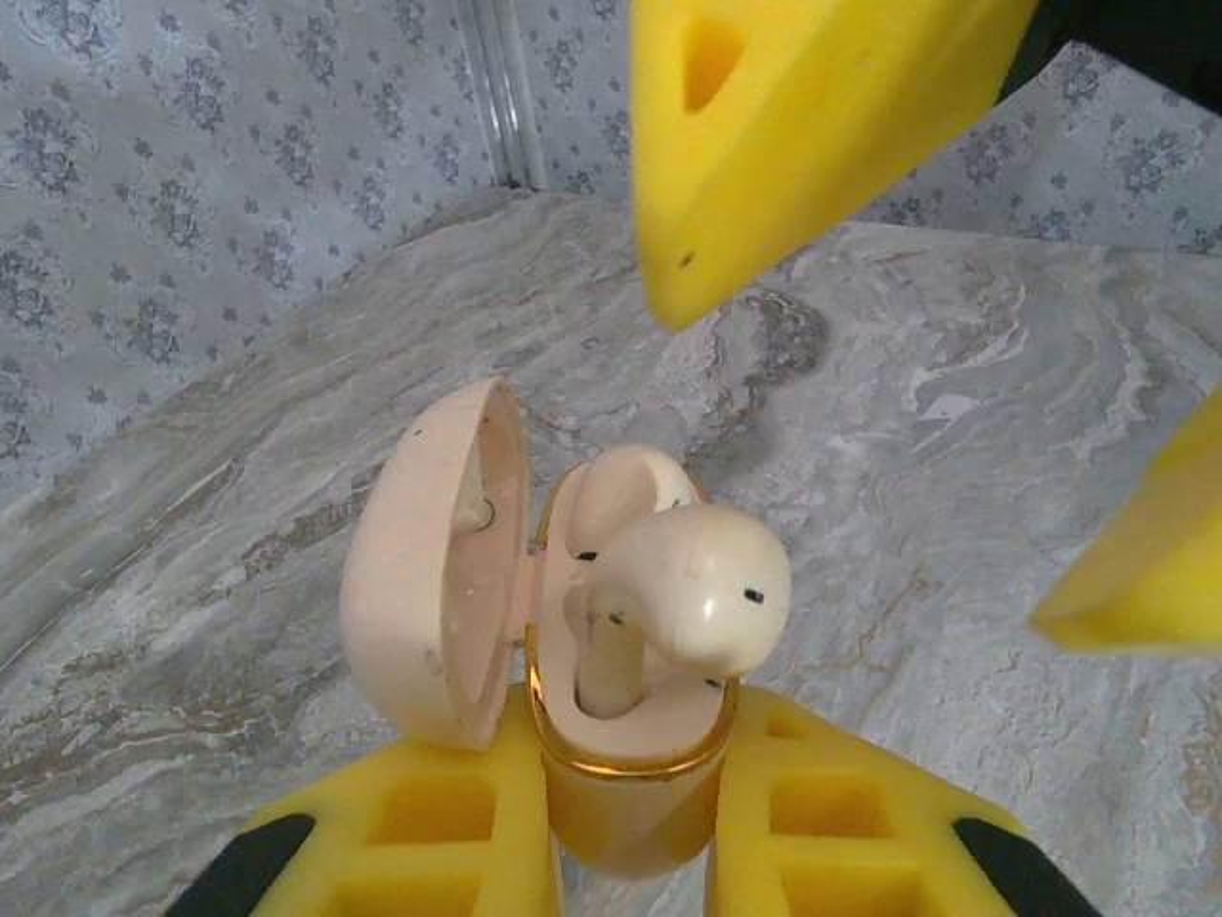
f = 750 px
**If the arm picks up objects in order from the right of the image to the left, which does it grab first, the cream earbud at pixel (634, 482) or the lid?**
the cream earbud

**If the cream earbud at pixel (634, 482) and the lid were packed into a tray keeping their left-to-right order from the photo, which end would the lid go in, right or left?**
left

